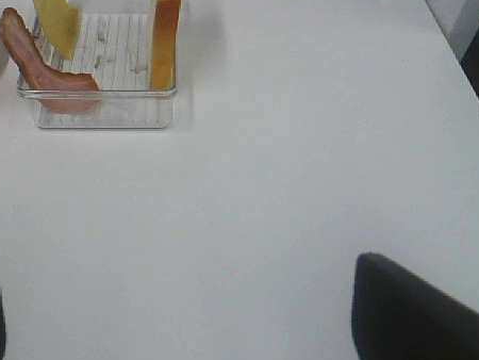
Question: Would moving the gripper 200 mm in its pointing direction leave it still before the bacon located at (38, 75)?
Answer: Yes.

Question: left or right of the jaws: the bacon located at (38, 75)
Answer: Left.

